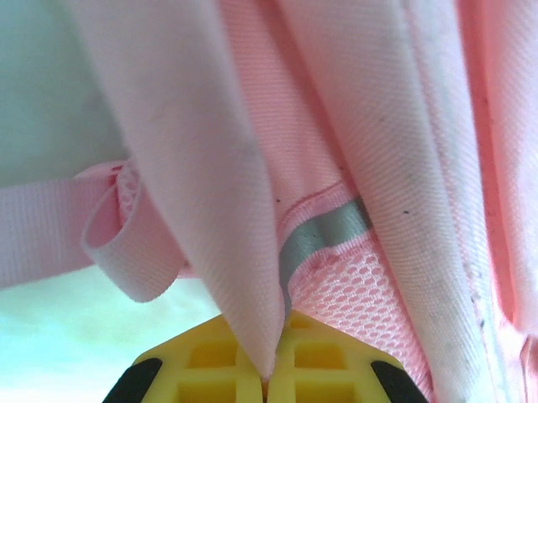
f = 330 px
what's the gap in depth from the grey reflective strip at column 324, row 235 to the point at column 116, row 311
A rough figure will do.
Approx. 4 cm
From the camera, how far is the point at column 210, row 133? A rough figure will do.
Approx. 7 cm
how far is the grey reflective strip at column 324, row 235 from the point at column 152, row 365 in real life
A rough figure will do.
Approx. 5 cm
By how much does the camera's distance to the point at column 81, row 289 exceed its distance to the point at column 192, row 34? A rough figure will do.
Approx. 5 cm
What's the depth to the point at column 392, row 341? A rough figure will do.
Approx. 9 cm
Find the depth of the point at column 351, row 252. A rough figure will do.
Approx. 8 cm
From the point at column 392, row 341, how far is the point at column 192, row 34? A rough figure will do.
Approx. 9 cm
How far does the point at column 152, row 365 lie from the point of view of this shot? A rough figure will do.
Approx. 6 cm
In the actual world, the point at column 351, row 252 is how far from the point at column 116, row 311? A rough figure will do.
Approx. 9 cm
